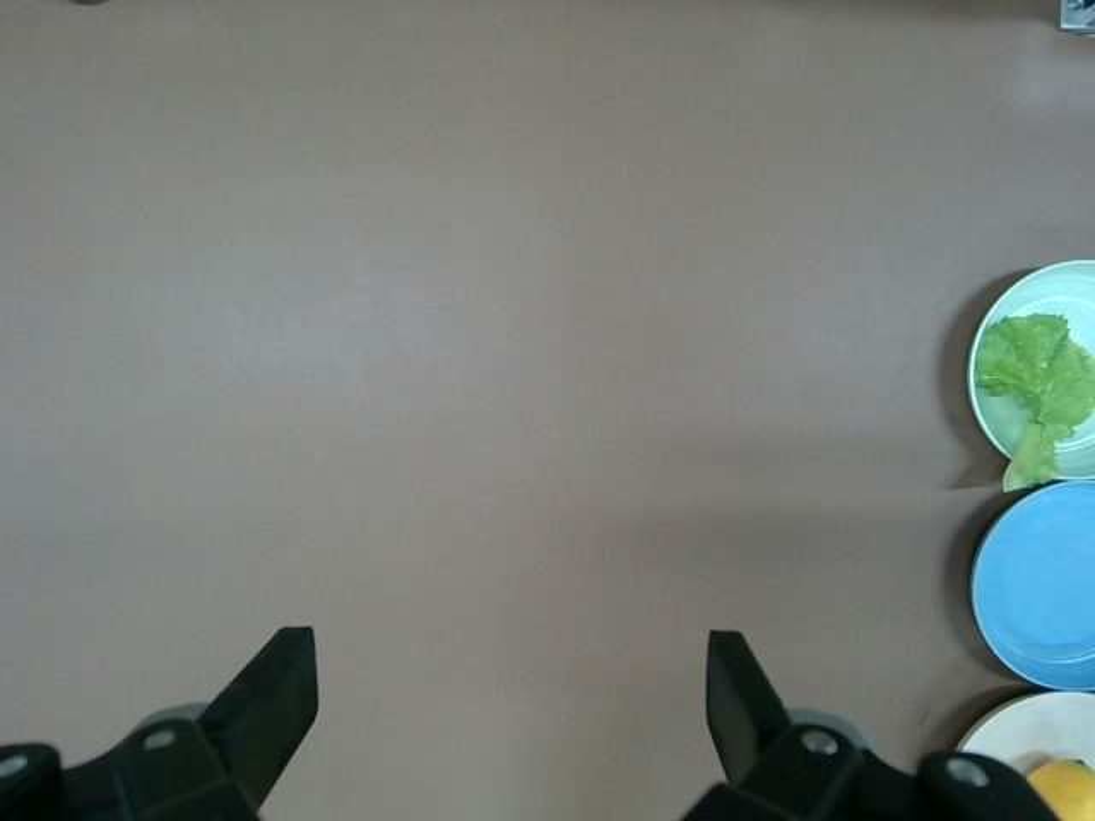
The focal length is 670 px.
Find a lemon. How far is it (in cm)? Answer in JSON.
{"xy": [1063, 782], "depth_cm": 62.0}
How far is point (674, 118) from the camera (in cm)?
60.7
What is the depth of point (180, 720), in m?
0.11
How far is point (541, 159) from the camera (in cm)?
61.0
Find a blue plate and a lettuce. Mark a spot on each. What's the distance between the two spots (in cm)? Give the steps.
Blue plate: pixel (1035, 556), depth ~ 62.5 cm
Lettuce: pixel (1029, 360), depth ~ 59.9 cm
Gap across the image ~ 18.7 cm
Depth gap = 62.5 - 59.9 = 2.6 cm
Total distance = sqrt(gap across the image**2 + depth gap**2) = sqrt(18.7**2 + 2.6**2) = 18.9 cm
